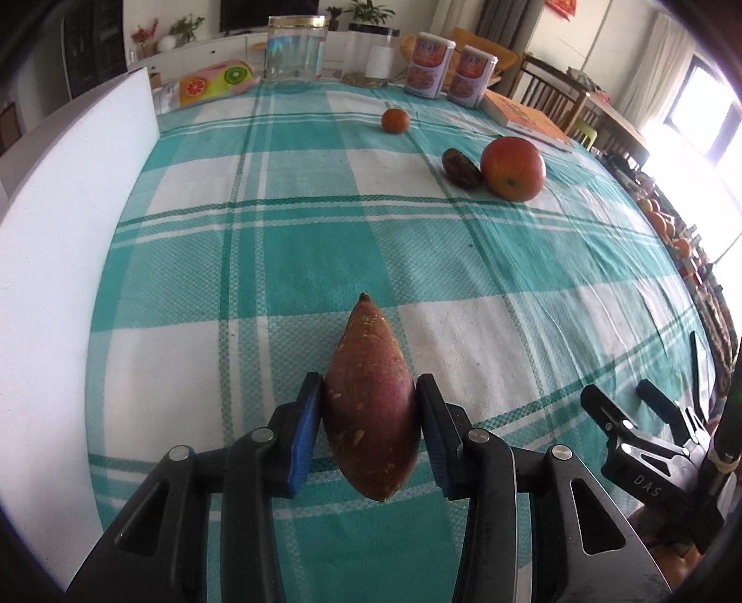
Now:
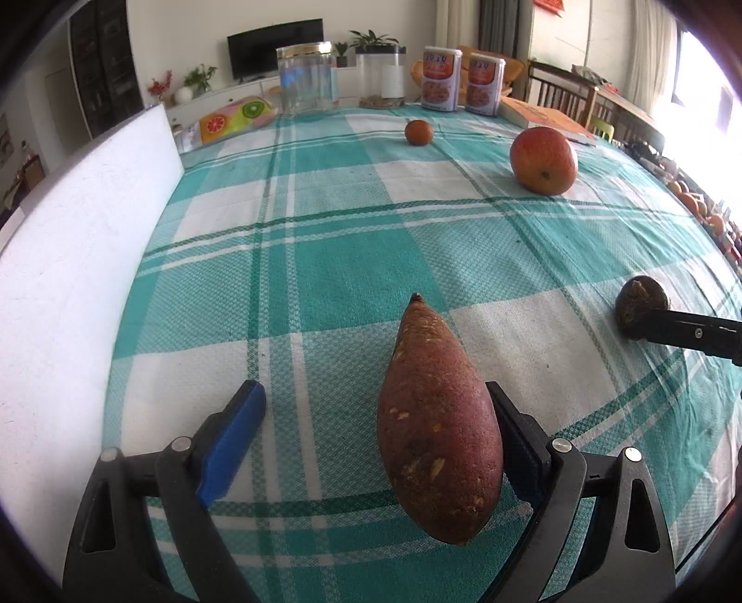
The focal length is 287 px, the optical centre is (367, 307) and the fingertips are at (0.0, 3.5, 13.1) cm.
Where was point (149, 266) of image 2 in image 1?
[123, 238]
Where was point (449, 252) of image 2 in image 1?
[404, 250]
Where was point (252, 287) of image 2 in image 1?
[223, 269]
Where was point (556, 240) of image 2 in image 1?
[507, 248]
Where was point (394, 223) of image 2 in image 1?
[357, 216]
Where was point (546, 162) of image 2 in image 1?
[514, 171]
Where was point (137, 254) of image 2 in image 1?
[111, 225]
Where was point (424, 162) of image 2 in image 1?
[395, 153]
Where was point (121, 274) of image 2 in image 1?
[97, 246]
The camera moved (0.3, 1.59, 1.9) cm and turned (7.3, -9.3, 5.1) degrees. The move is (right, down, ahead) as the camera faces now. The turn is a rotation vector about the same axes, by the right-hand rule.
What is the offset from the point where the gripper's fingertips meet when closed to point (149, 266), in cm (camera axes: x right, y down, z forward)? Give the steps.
In image 1: (123, 238)
Lens distortion: too large to triangulate
Depth: about 16.9 cm
Right of the camera: about -16.5 cm
Down from the camera: about -3.1 cm
From the fingertips = (right, down, depth) - fingertips = (-16.5, -3.1, 16.9) - (0.0, 3.5, 13.1) = (-16.5, -6.6, 3.8) cm
Between the fingers? no
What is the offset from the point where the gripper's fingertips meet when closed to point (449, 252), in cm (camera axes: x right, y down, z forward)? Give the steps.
In image 1: (404, 250)
Lens distortion: small
Without the rotation = (404, 250) rotated by (-7.3, 9.3, -5.1) degrees = (448, 281)
Parallax in y = 281 - 252 = 29 px
Pixels from centre = 281 - 307 = -26 px
Depth = (focal length * move down - pixels from centre * move ahead) / parallax = (287 * 1.59 - (-26) * 1.9) / 29 = (456.33 - (-49.4)) / 29 = 505.73 / 29 = 17.4 cm
Right of the camera: about 5.2 cm
Down from the camera: about -3.5 cm
From the fingertips = (right, down, depth) - fingertips = (5.2, -3.5, 17.4) - (0.0, 3.5, 13.1) = (5.2, -7.0, 4.3) cm
Between the fingers? no
